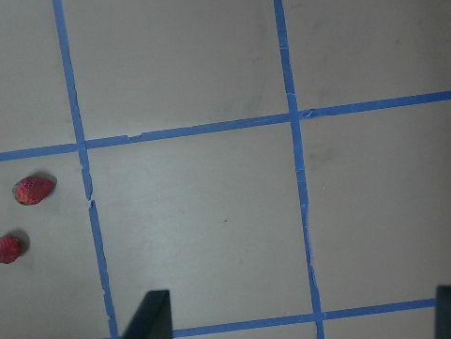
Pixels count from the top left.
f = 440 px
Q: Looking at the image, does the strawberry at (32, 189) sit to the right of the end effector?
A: no
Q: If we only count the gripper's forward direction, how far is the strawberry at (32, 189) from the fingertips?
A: roughly 12.2 inches
